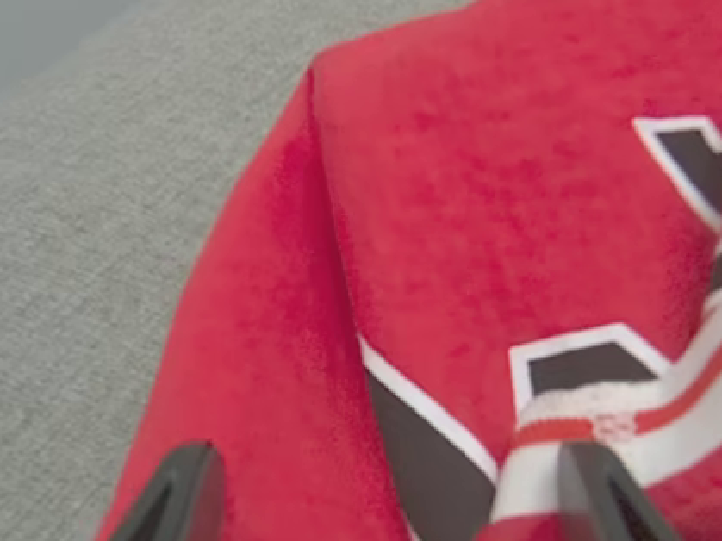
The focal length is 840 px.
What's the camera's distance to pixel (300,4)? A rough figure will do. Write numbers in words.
Two hundred sixty-six millimetres.
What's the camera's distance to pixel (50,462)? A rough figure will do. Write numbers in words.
One hundred forty-three millimetres.
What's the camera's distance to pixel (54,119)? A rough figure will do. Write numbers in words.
Two hundred thirty-two millimetres.
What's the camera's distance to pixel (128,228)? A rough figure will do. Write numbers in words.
One hundred ninety millimetres.
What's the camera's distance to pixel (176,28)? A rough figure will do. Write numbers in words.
Two hundred sixty-five millimetres.
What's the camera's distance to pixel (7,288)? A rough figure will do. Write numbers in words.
One hundred seventy-nine millimetres.
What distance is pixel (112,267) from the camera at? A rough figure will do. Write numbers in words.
One hundred eighty millimetres.
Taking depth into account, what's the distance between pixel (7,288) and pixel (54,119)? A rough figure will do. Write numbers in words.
Sixty-eight millimetres.
